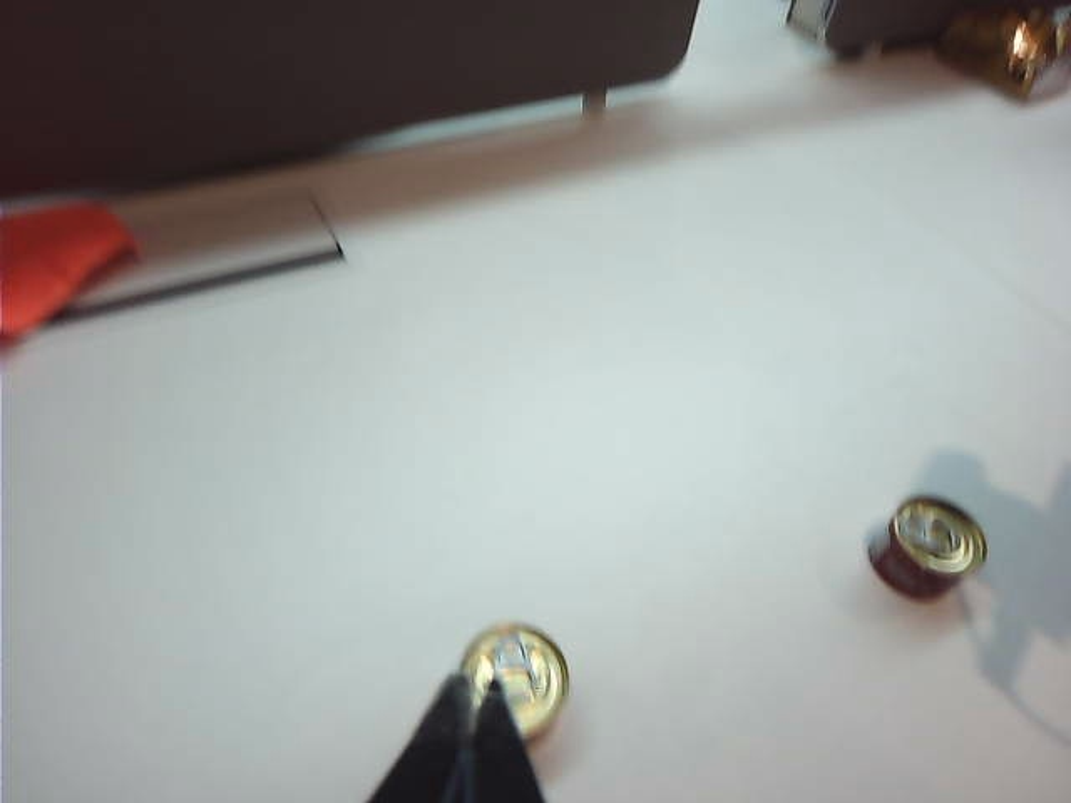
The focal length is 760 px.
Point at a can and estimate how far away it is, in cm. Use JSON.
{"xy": [931, 544], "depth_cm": 44.4}
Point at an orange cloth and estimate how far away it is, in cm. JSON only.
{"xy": [54, 250], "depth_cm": 55.9}
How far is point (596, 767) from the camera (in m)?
0.384
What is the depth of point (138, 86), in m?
0.561
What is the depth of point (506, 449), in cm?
50.7
